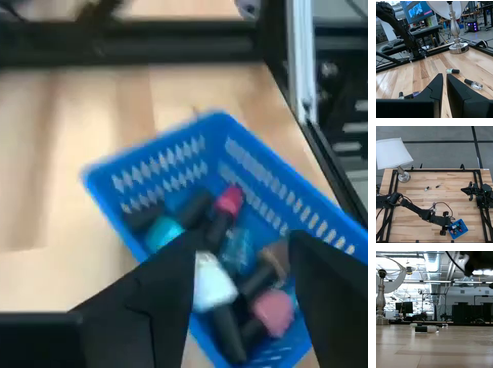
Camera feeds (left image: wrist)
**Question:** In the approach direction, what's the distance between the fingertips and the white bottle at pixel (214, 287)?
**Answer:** 6.7cm

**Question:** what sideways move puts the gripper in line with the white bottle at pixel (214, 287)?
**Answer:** left: 1.1cm

